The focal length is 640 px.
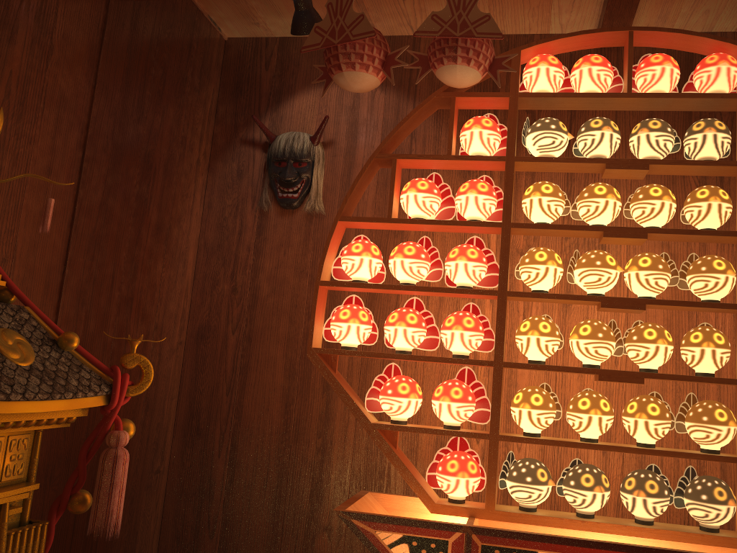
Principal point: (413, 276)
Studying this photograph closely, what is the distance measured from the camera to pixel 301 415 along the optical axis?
2668 mm

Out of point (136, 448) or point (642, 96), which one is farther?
point (136, 448)

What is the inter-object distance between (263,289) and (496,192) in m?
1.18

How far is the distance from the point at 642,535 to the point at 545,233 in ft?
3.08

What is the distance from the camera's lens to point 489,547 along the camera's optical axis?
5.77ft

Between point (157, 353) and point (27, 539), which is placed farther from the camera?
point (157, 353)

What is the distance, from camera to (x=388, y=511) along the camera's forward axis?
2.14 meters

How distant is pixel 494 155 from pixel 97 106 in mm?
1339

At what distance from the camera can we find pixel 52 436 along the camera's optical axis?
201 cm

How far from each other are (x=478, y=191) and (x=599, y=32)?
2.17 feet

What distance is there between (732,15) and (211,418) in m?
2.70

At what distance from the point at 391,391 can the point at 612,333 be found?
702 millimetres

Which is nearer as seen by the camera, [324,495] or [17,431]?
[17,431]

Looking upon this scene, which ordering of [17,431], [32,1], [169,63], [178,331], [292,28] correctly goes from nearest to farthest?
1. [17,431]
2. [32,1]
3. [292,28]
4. [169,63]
5. [178,331]

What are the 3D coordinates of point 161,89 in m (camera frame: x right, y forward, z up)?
(-1.00, 2.52, 0.74)

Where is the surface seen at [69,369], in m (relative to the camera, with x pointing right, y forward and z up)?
(-0.73, 1.36, -0.20)

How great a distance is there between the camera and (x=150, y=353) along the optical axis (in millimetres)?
2546

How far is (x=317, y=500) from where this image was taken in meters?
2.60

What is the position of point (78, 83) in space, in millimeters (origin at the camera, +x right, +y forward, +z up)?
(-1083, 2061, 624)

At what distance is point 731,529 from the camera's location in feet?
7.69

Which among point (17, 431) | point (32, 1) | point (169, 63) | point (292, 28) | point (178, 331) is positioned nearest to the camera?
point (17, 431)

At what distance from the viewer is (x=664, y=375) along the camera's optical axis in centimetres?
188

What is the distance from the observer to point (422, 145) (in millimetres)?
2780
